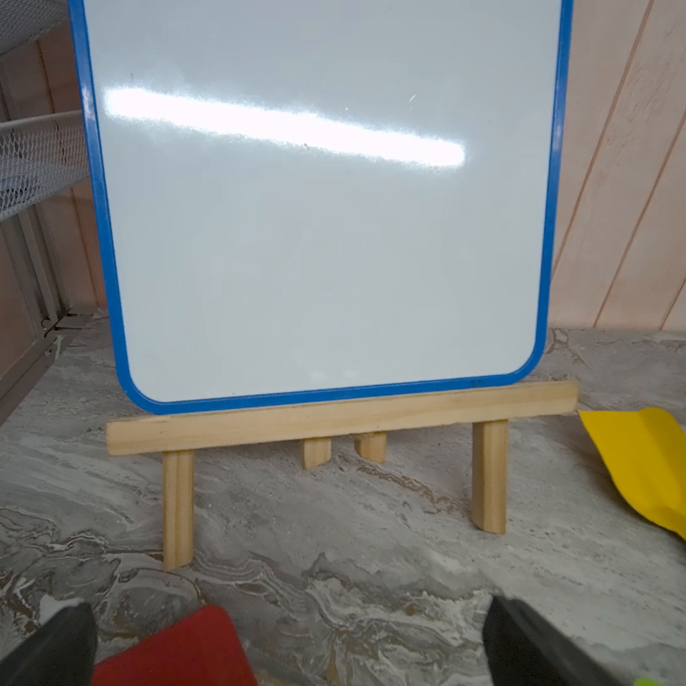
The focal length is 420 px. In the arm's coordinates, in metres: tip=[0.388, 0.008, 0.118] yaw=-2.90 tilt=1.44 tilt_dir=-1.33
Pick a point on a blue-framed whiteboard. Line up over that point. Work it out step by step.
Blue-framed whiteboard: at (324, 192)
Spot straight below the gripper: below the image
Error right in the image ≈ 0.013 m
Error up in the image ≈ 0.128 m
Image right, in the arm's axes = (cos(yaw), sin(yaw)) = (cos(-2.90), sin(-2.90)) = (-0.971, -0.239)
Image up, in the arm's axes = (-sin(yaw), cos(yaw)) = (0.239, -0.971)
Move = error right · image right + error up · image up = 0.013 · (-0.971, -0.239) + 0.128 · (0.239, -0.971) = (0.018, -0.127) m
Goal = tip + move = (0.388, 0.008) + (0.018, -0.127) = (0.406, -0.119) m
Distance to move = √(0.018² + (-0.127)²) = 0.128 m
Lined up already (within 0.02 m)? 0.128 ≥ 0.02, so no
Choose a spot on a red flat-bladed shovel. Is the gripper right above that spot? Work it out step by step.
Red flat-bladed shovel: at (177, 683)
Spot straight below the gripper: below the image
Error right in the image ≈ -0.045 m
Error up in the image ≈ 0.029 m
Image right, in the arm's axes = (cos(yaw), sin(yaw)) = (cos(-2.90), sin(-2.90)) = (-0.971, -0.239)
Image up, in the arm's axes = (-sin(yaw), cos(yaw)) = (0.239, -0.971)
Move = error right · image right + error up · image up = -0.045 · (-0.971, -0.239) + 0.029 · (0.239, -0.971) = (0.051, -0.017) m
Goal = tip + move = (0.388, 0.008) + (0.051, -0.017) = (0.439, -0.009) m
Distance to move = √(0.051² + (-0.017)²) = 0.054 m
Lined up (within 0.02 m)? 0.054 ≥ 0.02, so no
